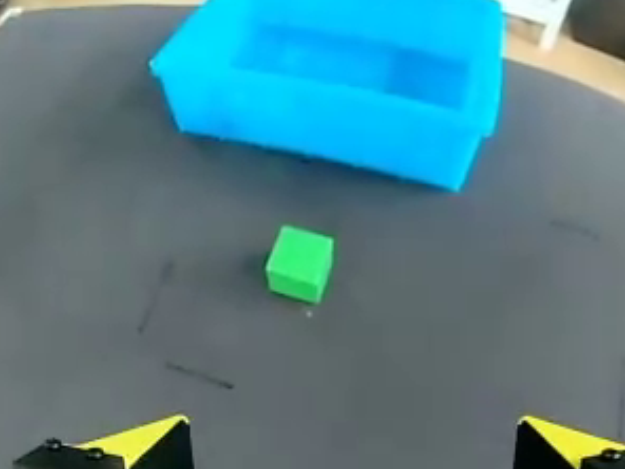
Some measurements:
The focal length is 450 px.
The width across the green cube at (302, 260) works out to 1.4 inches.
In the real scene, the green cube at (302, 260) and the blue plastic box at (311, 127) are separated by 3.7 inches, point to point.
